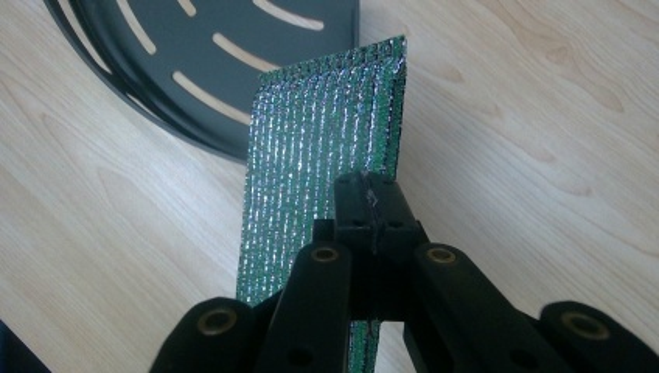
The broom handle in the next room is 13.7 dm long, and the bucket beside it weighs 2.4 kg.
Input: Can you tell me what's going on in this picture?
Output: A black gripper is holding a shiny green and silver ribbed pad above a pale wood-grain surface, with part of a dark slotted tray behind it.
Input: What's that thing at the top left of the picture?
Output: It's a dark tray or basket with a curved rim and long slots in its base.
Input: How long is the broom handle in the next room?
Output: 13.7 dm
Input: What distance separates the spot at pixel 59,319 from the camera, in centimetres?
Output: 24.1 cm
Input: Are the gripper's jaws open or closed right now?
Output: Closed, gripping something
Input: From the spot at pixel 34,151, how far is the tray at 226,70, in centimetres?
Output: 15.4 cm
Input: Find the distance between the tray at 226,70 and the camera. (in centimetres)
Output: 24.3 cm
